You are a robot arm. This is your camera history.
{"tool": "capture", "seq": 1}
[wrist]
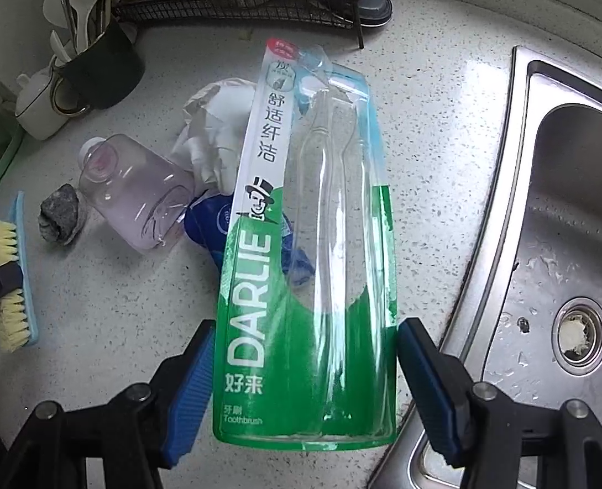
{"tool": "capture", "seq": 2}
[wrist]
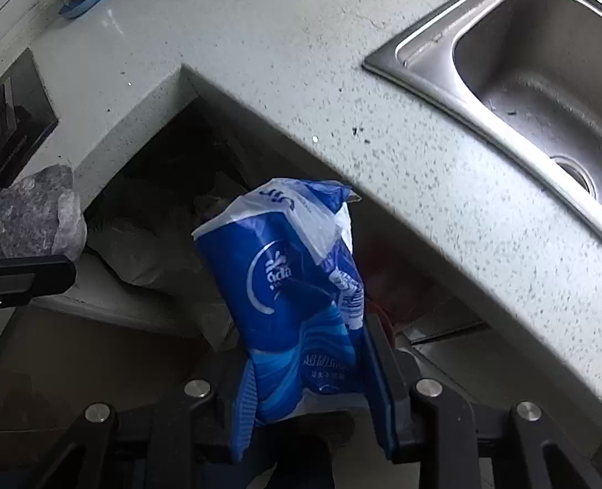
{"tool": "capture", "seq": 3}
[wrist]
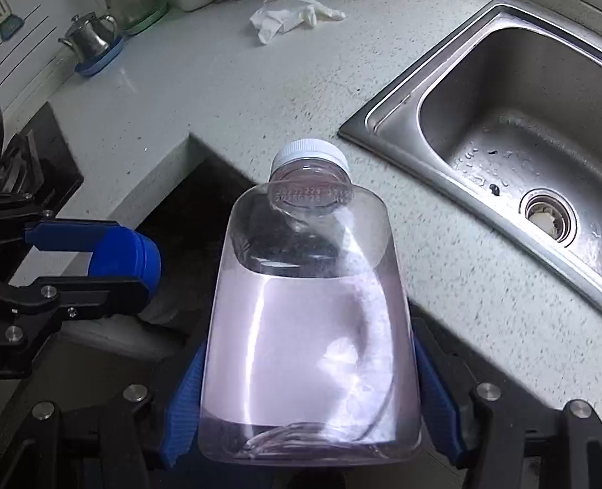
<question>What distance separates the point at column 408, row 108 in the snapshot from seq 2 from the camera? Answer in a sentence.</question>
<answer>The distance from the camera to the point at column 408, row 108 in the snapshot from seq 2 is 8.8 inches.</answer>
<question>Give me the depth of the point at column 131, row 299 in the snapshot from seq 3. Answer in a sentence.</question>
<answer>The z-distance from the camera to the point at column 131, row 299 in the snapshot from seq 3 is 5.5 inches.</answer>
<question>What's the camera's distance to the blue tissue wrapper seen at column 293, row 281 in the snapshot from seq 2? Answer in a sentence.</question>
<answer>The blue tissue wrapper seen at column 293, row 281 in the snapshot from seq 2 sits 4.1 inches from the camera.</answer>
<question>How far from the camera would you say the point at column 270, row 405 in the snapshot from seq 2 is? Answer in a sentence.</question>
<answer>The camera sees the point at column 270, row 405 in the snapshot from seq 2 at a depth of 4.0 inches.</answer>
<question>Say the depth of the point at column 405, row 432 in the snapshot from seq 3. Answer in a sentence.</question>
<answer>The camera is separated from the point at column 405, row 432 in the snapshot from seq 3 by 3.6 inches.</answer>
